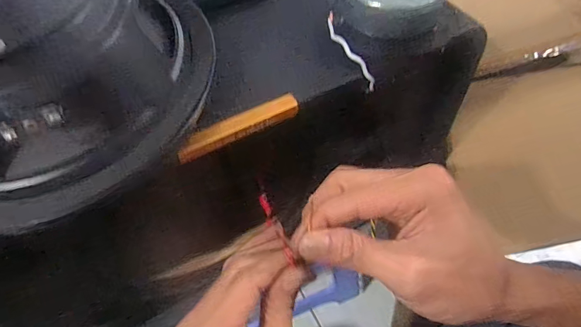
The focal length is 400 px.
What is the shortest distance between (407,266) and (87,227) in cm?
29.8

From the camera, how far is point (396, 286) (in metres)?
0.203

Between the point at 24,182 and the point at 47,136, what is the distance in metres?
0.027

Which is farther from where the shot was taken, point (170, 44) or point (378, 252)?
point (170, 44)

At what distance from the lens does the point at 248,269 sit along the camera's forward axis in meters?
0.221

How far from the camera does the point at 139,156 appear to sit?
0.220 m

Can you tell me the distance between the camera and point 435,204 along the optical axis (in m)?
0.207

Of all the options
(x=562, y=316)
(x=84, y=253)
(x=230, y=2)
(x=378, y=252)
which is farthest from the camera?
(x=84, y=253)

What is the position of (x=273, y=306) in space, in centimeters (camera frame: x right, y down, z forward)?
(-0.9, 8.0, 22.4)

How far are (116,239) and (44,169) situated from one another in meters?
0.182

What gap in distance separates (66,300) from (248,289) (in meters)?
0.240

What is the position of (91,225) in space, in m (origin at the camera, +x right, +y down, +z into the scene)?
(-0.184, 0.058, 0.369)

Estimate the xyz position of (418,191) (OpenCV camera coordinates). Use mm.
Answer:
(67, 15, 208)

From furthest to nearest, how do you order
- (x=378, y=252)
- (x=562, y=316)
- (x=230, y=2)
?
(x=230, y=2) → (x=562, y=316) → (x=378, y=252)

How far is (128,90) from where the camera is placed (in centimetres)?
21.7

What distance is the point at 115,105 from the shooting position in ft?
0.709

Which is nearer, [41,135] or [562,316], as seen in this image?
[41,135]

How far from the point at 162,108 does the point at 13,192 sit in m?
0.088

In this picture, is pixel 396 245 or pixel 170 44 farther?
pixel 170 44

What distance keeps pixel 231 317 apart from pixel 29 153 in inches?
5.45

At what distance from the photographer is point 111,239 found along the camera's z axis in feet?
1.242

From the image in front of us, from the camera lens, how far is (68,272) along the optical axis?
36.3cm

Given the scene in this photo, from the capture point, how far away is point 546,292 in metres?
0.231
